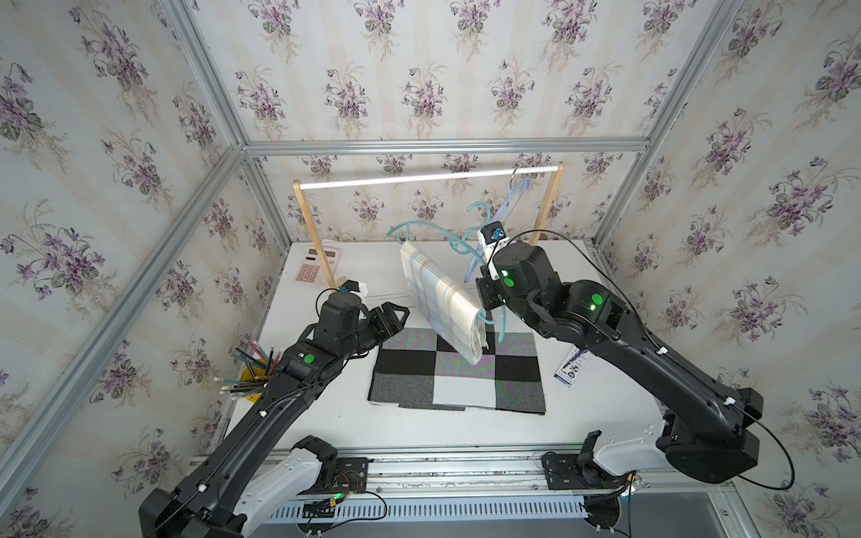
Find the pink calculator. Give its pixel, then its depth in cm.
(310, 271), 111.7 cm
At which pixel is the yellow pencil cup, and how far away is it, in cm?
(251, 369), 80.2 cm
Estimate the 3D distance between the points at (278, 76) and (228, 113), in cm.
17.1
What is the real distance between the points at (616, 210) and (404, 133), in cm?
77.3
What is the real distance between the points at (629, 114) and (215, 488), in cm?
119.6
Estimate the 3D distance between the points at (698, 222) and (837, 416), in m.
0.468
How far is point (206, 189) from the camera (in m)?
0.804
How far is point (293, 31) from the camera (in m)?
0.774
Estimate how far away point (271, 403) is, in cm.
46.7
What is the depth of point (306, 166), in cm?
104.6
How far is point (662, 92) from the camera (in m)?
0.875
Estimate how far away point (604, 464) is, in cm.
61.7
